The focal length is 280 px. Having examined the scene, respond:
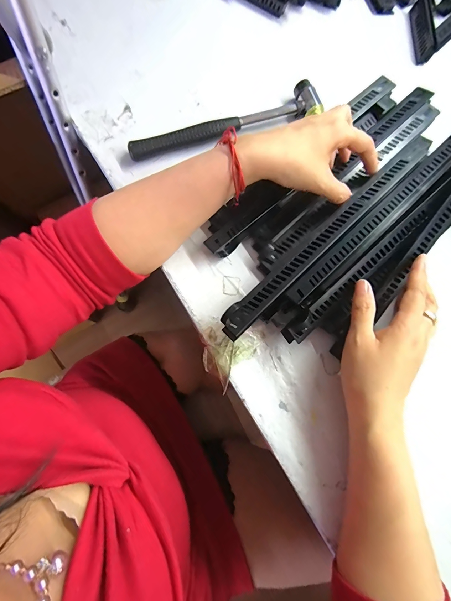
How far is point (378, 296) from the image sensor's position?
27.8cm

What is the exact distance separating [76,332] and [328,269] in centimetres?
98.2

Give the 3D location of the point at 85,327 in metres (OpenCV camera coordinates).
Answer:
(-0.504, 0.098, 1.025)

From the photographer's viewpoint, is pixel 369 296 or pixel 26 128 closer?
pixel 369 296

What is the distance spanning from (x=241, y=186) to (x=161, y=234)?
3.45 inches

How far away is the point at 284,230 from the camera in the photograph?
0.310 meters

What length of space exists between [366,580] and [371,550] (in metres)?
0.019

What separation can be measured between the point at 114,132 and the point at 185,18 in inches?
8.08

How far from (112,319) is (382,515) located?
0.996 meters

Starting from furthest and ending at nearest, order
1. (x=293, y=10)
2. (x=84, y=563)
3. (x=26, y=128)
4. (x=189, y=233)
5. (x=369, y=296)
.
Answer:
(x=26, y=128)
(x=293, y=10)
(x=189, y=233)
(x=369, y=296)
(x=84, y=563)

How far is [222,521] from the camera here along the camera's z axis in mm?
400

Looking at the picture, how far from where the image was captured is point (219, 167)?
25.1 cm

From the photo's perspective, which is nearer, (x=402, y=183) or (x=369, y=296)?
(x=369, y=296)

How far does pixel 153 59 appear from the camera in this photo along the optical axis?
38.7 centimetres

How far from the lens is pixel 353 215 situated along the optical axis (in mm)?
294

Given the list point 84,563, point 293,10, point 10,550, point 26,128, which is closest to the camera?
point 10,550

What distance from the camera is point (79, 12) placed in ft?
1.303

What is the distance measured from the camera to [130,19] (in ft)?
1.345

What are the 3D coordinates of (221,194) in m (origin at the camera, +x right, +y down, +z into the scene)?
(-0.003, -0.099, 0.266)

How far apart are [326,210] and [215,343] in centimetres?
19.0

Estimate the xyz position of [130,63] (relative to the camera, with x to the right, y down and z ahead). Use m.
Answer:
(-0.129, -0.322, 0.388)

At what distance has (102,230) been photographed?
0.262m

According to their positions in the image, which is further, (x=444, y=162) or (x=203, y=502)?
(x=203, y=502)
